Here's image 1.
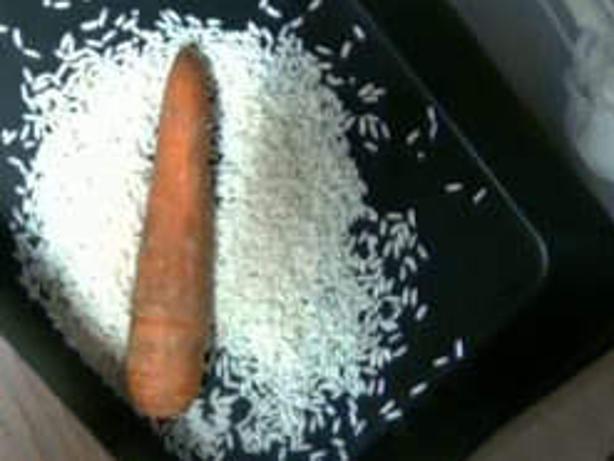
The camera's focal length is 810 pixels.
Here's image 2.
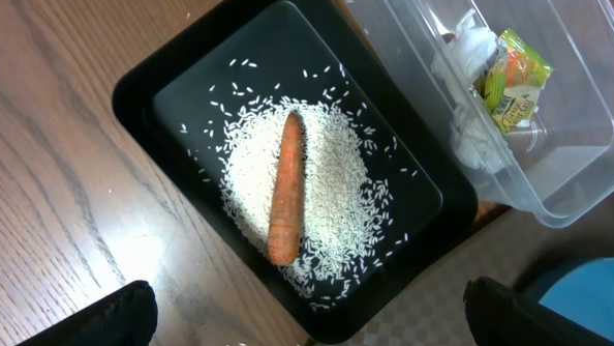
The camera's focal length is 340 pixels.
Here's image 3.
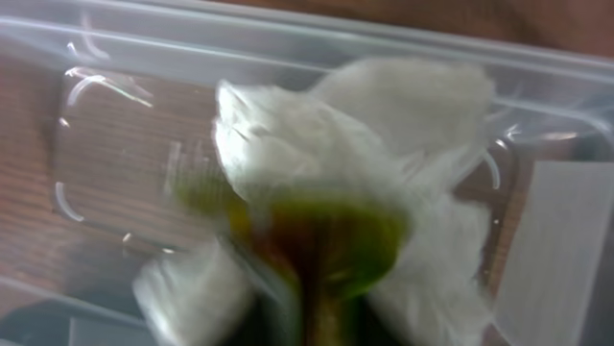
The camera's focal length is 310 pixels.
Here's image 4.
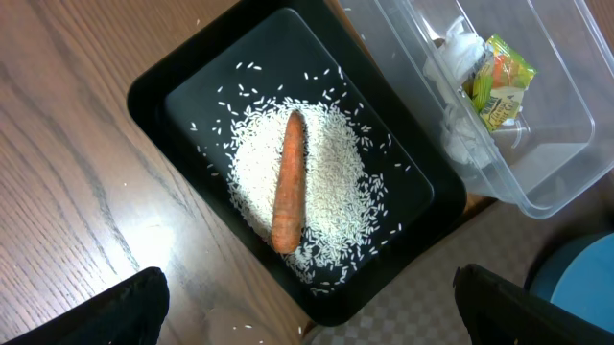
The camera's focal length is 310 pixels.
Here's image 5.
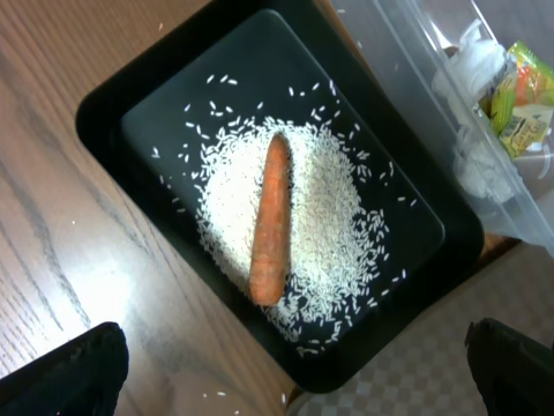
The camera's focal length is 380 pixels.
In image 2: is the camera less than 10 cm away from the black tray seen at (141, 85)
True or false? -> false
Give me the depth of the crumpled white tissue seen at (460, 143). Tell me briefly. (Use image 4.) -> 27.7 cm, roughly.
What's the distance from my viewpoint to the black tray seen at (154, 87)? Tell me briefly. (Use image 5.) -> Estimated at 29.0 cm.
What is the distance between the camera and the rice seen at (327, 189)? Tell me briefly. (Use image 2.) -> Roughly 30.7 cm from the viewpoint.
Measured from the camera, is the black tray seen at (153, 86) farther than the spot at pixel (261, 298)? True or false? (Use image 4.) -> false
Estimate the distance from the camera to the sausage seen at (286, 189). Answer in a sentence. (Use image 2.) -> Its depth is about 28.1 cm.
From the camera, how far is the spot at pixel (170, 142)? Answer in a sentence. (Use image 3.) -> I'd say 20.6 cm.
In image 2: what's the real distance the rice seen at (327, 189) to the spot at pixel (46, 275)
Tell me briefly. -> 24.8 cm
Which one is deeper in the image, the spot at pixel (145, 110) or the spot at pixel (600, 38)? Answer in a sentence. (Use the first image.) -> My answer is the spot at pixel (145, 110).
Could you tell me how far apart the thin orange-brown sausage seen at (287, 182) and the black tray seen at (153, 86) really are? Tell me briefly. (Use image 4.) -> About 14.0 cm apart.
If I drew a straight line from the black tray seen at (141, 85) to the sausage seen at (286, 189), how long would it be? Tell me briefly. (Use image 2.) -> Around 14.1 cm.
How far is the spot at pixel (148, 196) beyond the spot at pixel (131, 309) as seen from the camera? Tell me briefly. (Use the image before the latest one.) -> Just about 20.6 cm.
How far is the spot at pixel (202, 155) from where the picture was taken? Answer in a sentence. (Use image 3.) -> It's 20.3 cm away.
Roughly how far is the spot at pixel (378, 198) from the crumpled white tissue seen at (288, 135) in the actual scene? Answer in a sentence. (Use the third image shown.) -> They're about 5.6 cm apart.
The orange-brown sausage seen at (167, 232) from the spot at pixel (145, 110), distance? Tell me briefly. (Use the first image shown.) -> Best guess: 4.9 cm.
